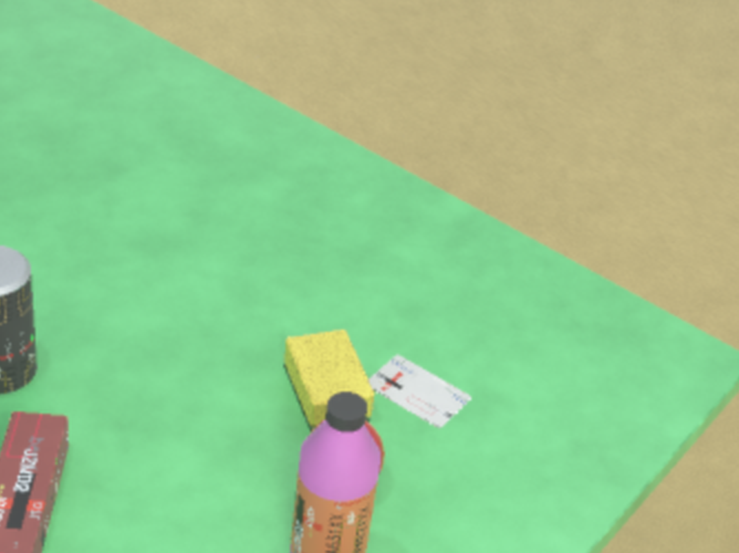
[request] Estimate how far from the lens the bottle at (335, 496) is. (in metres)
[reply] 1.08m
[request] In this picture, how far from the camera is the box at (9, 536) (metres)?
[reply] 1.11m
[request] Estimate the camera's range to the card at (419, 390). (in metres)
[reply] 1.33m
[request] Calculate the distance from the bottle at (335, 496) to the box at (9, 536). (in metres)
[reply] 0.25m
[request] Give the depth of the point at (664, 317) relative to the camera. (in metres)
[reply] 1.45m
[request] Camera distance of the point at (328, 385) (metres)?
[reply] 1.28m
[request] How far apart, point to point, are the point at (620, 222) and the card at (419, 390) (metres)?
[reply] 1.54m
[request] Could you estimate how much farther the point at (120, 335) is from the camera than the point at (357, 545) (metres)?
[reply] 0.22m
